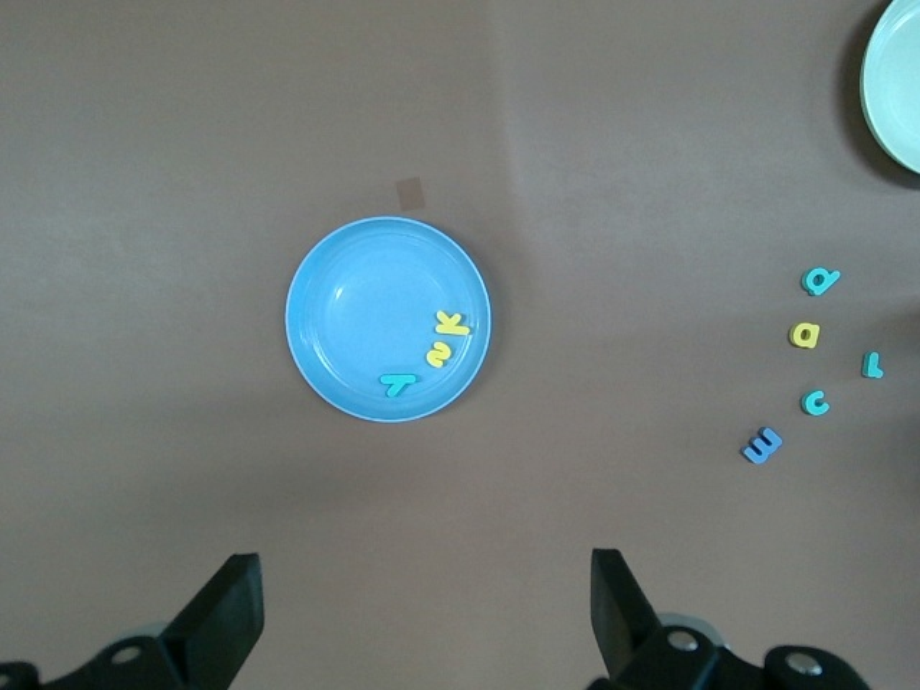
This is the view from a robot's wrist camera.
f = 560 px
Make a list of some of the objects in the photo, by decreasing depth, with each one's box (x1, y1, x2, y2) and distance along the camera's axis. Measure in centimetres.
1. blue letter: [742, 427, 783, 464], 57.1 cm
2. blue letter: [801, 391, 831, 415], 56.6 cm
3. yellow letter: [789, 322, 821, 349], 56.0 cm
4. blue letter: [862, 352, 884, 378], 56.0 cm
5. teal letter: [380, 374, 417, 398], 55.9 cm
6. yellow letter: [426, 341, 453, 368], 55.6 cm
7. blue plate: [286, 217, 492, 423], 55.5 cm
8. blue letter: [802, 267, 841, 296], 55.4 cm
9. yellow letter: [436, 310, 470, 335], 55.1 cm

